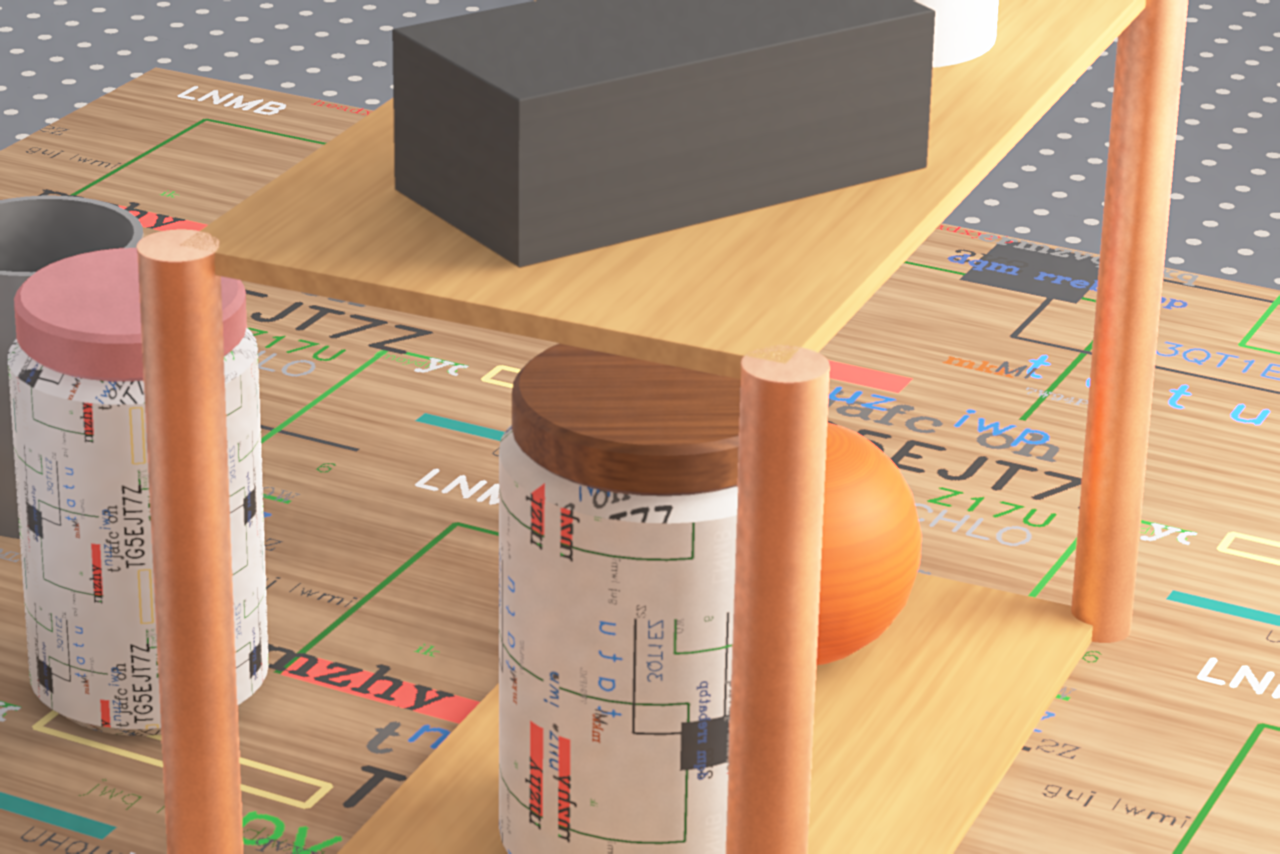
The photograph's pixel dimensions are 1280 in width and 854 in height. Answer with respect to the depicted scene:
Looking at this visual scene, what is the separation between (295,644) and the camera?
1111mm

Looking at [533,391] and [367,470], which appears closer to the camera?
[533,391]

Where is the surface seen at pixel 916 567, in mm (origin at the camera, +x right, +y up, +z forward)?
(86, -44, 1078)

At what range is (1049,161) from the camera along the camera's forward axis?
336.0 cm

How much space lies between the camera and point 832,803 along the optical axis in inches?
40.14

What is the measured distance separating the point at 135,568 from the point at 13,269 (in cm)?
20.7

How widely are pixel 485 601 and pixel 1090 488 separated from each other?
0.201 meters

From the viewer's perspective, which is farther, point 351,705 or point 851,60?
point 351,705

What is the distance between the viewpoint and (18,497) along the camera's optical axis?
1045 mm

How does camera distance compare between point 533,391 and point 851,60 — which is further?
point 533,391

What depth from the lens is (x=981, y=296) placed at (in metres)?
1.371

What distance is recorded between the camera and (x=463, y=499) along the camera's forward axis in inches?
47.44

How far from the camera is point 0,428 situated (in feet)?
3.792

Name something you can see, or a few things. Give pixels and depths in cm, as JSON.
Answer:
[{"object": "jar", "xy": [107, 492], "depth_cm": 101.6}]

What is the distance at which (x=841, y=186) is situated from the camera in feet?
2.876

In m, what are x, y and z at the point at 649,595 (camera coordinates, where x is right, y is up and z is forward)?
(0.003, -0.044, 0.914)

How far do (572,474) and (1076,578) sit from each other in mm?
264

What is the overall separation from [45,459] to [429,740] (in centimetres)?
14.6
